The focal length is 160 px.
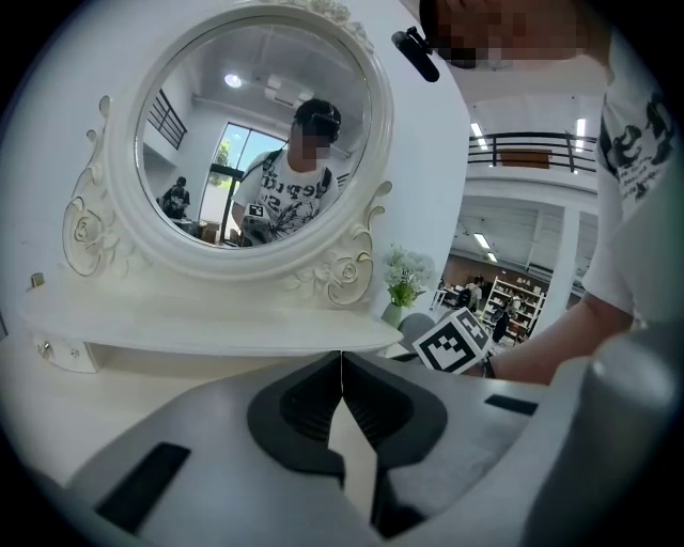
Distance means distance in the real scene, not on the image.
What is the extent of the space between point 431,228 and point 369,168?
0.398 m

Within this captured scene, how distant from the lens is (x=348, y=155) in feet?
0.976

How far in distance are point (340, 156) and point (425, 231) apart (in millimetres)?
411

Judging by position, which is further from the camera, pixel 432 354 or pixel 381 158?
pixel 381 158

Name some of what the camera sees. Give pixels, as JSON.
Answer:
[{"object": "oval mirror", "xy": [251, 128]}]

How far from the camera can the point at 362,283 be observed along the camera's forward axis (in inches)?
15.22

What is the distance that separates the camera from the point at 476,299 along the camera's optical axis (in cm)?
250.2

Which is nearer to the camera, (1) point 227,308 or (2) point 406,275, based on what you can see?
(1) point 227,308

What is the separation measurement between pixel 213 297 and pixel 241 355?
0.396ft

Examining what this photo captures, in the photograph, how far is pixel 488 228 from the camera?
117.69 inches

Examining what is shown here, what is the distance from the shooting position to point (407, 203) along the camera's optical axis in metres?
0.440

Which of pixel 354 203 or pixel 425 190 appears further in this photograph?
pixel 425 190

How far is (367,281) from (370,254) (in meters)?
0.066

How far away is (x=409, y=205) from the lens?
0.450m

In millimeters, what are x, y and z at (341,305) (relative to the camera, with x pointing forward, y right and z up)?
(375, -2, -74)

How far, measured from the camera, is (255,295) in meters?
0.270

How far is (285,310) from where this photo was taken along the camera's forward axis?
0.308 metres

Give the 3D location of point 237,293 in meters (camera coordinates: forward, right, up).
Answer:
(0.251, -0.181, -0.034)
